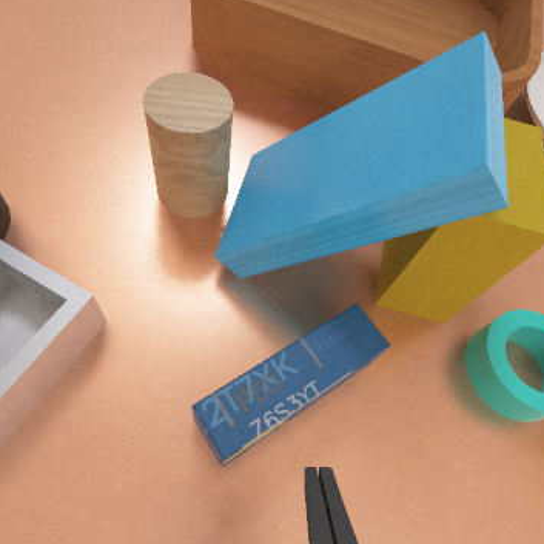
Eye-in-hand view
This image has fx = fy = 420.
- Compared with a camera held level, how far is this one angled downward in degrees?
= 59
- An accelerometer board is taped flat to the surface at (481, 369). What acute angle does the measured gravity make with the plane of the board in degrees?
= 0
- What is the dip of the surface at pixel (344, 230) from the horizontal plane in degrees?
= 90
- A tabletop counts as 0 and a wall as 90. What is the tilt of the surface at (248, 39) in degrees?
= 90
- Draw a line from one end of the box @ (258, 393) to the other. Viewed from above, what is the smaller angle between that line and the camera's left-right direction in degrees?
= 34
